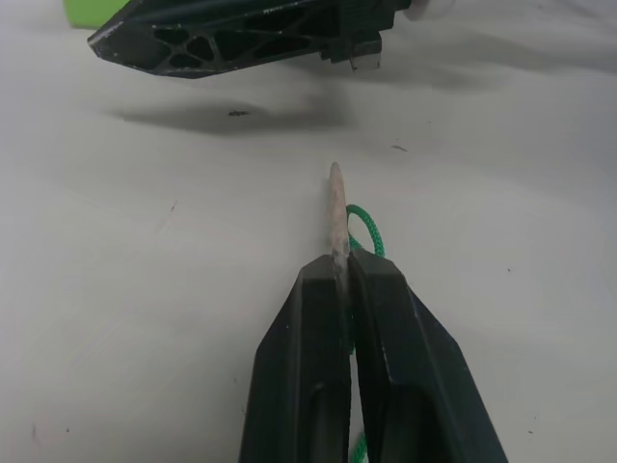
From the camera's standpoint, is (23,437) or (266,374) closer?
(266,374)

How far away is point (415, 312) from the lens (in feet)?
0.22

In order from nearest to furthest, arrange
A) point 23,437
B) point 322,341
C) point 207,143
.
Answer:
point 322,341
point 23,437
point 207,143

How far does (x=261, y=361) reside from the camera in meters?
0.07

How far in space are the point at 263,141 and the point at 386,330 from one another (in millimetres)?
104

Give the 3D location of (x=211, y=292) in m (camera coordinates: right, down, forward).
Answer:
(-0.029, 0.019, 0.115)

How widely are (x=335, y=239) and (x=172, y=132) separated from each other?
86mm

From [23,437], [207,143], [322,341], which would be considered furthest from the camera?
[207,143]

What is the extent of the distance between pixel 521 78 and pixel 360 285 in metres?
0.16

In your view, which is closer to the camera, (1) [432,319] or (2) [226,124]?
(1) [432,319]

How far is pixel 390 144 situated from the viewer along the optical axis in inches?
6.04

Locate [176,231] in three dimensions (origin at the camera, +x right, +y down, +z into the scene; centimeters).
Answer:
(-4.4, 0.0, 12.7)

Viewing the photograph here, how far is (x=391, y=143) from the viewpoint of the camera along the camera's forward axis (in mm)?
154

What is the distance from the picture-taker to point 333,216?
0.11 m

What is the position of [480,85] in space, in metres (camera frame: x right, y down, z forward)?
(0.081, -0.068, 0.176)

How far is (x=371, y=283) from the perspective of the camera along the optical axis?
0.242 ft

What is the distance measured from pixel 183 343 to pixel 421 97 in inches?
5.50

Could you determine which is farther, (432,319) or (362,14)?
(362,14)

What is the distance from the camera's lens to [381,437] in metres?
0.06

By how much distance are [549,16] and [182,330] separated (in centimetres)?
24.6

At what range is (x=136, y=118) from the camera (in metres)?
0.15

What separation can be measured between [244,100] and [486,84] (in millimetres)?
113

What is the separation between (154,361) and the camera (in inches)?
4.11
